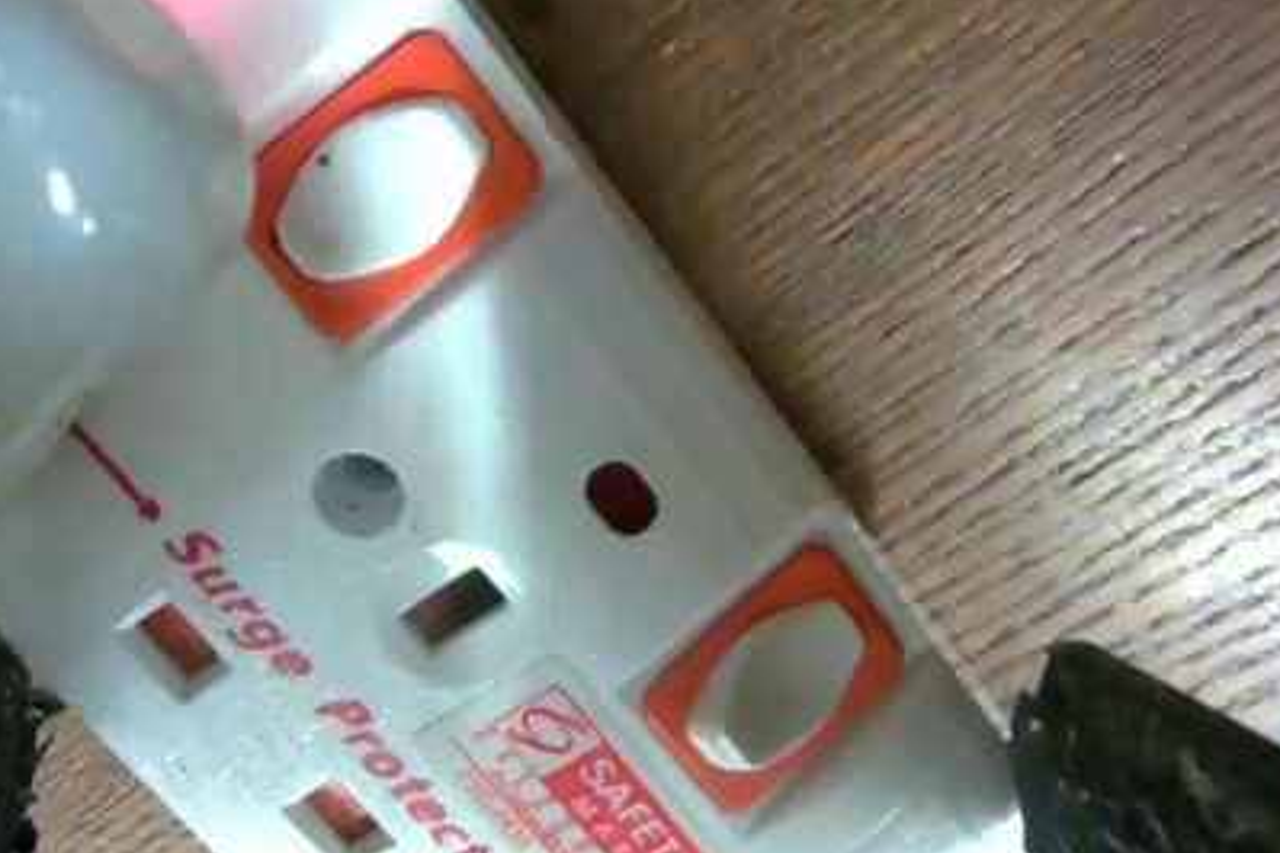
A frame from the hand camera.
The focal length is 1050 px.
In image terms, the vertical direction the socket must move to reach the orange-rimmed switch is up.
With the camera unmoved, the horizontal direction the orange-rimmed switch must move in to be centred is right.
